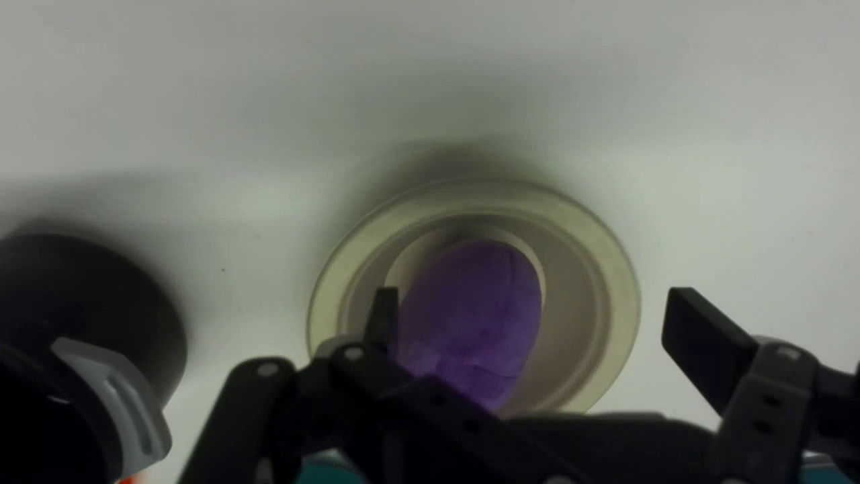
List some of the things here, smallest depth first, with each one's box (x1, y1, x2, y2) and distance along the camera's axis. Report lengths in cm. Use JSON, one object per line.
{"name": "black pot", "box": [0, 235, 187, 483], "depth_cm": 17.2}
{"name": "purple oval object", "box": [394, 241, 542, 410], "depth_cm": 21.7}
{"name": "beige bowl", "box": [308, 181, 640, 417], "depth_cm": 24.9}

